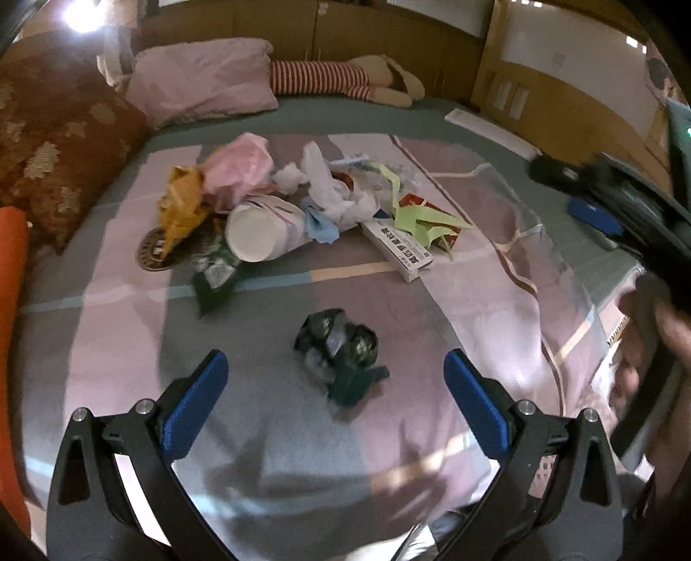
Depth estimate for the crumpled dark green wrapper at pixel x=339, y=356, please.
17.3 centimeters
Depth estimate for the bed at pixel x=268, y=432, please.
17.0 centimeters
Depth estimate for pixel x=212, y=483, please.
13.5 centimeters
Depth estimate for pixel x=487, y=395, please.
7.5 centimeters
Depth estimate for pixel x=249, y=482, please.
14.2 centimeters
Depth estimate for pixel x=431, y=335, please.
24.1 centimeters
